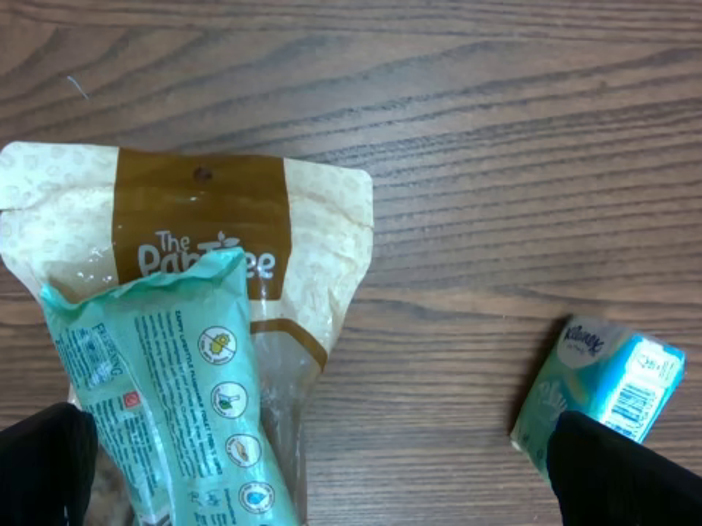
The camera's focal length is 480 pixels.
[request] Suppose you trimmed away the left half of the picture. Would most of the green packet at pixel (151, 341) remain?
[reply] no
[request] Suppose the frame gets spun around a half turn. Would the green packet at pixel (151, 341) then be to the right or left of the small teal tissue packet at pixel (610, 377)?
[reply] right
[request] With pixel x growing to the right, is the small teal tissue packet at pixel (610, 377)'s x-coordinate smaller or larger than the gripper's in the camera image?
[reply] larger
